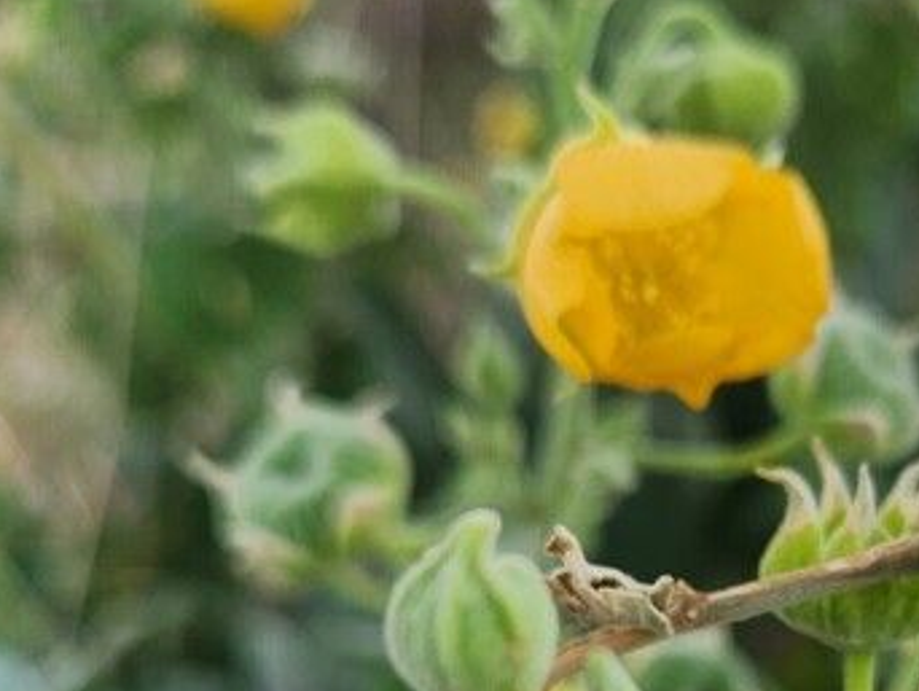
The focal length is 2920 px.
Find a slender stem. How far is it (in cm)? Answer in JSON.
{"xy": [772, 595], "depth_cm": 16.7}
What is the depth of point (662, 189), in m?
0.19
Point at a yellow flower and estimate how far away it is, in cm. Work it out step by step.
Location: (670, 264)
Edge pixels: (517, 251), (831, 278)
Apparent span = √((831 - 517)² + (278 - 251)²) = 315 px
Real span ≈ 2.1 cm
Depth = focal length × real span / apparent span = 2920 × 2.1 / 315 = 19.5 cm
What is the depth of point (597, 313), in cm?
18.9
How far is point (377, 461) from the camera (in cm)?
23.2
